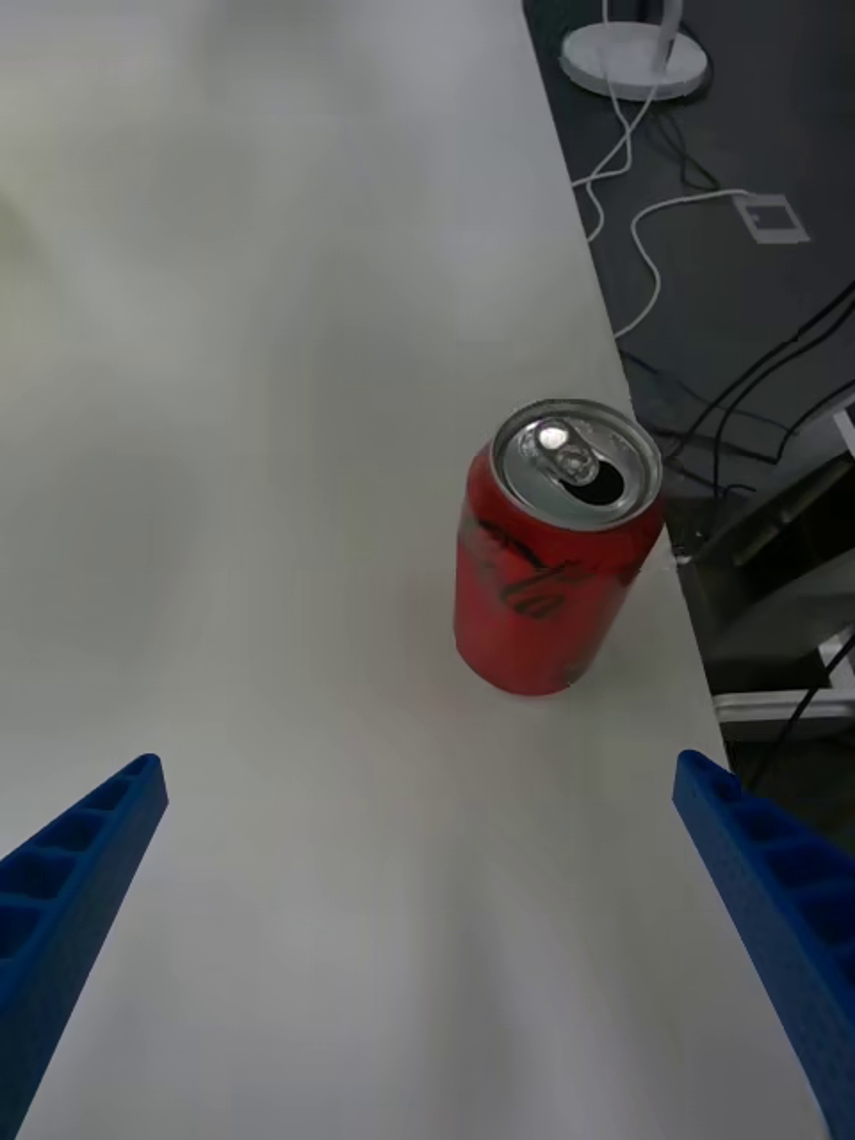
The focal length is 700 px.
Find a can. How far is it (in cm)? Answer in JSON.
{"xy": [551, 531], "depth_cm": 21.1}
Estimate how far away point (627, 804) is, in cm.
28.5
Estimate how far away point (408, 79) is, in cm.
62.5
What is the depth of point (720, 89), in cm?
221.5
